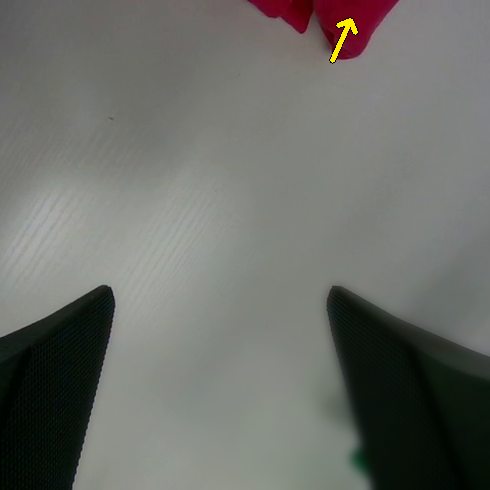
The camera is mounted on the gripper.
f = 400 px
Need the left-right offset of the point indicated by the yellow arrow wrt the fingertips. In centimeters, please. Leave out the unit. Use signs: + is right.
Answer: 7.1
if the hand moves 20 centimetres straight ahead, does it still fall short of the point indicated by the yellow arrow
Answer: nope
